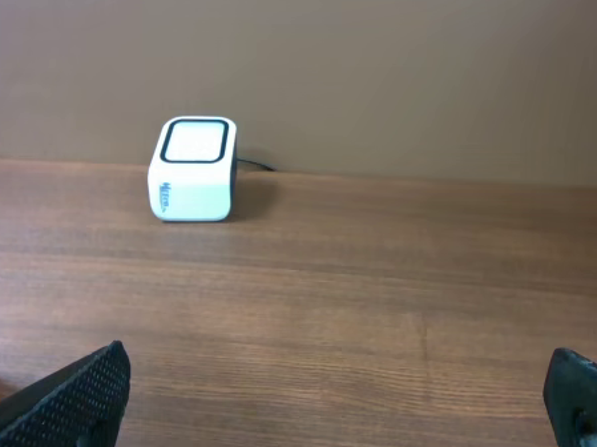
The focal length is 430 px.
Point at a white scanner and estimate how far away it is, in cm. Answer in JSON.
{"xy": [192, 165], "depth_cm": 47.9}
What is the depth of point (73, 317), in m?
0.35
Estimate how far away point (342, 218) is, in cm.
51.7
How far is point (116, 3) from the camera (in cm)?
53.5
